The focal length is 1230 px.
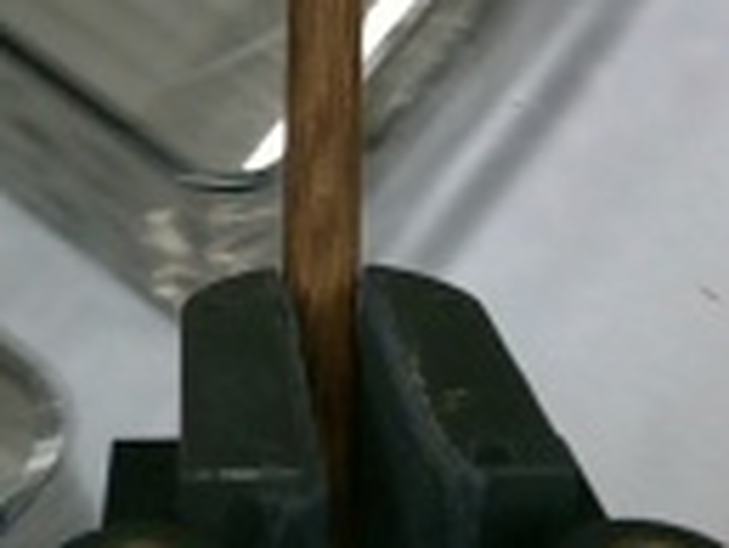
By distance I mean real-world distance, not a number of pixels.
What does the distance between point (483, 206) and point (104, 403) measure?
89 millimetres

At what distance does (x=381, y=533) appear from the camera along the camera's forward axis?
87mm

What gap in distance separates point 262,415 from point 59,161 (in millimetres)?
141

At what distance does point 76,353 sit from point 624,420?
109 mm

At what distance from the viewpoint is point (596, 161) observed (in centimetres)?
26.9

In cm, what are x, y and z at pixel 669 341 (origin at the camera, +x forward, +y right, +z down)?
(25.6, 6.0, 1.4)

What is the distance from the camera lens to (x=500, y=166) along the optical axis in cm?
26.5

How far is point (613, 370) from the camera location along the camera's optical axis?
0.827ft

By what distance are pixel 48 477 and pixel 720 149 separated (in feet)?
0.51

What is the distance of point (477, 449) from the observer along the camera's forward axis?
7.5 cm

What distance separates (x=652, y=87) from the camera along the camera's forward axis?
0.907ft

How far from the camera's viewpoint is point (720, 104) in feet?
0.91

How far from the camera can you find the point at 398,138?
265 mm

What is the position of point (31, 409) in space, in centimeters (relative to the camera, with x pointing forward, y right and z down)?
(23.5, -6.6, 2.7)

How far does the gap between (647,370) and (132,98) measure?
0.12 m

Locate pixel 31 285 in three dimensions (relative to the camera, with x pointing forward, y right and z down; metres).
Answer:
(0.245, -0.068, 0.002)

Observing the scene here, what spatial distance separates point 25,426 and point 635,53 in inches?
6.08

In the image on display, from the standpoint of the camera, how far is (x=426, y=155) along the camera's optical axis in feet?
0.87
